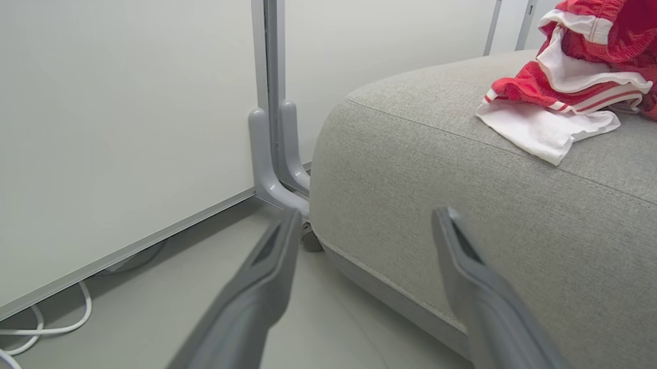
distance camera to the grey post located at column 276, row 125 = 741 mm
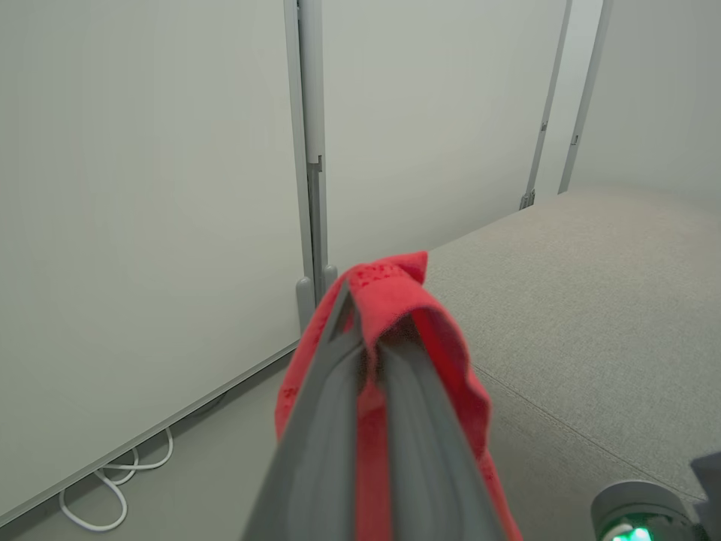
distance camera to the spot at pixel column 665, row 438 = 339 mm
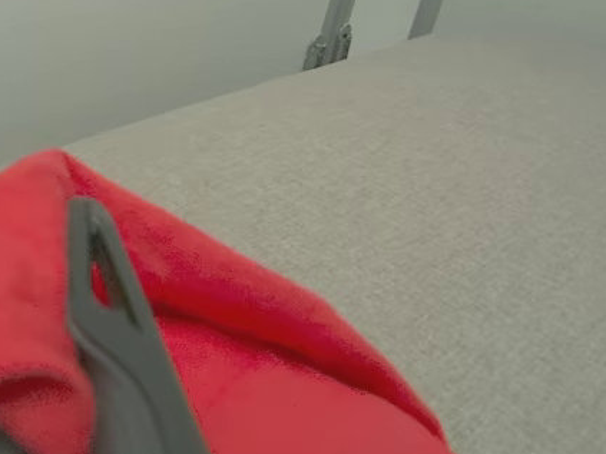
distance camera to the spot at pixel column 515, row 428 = 321 mm
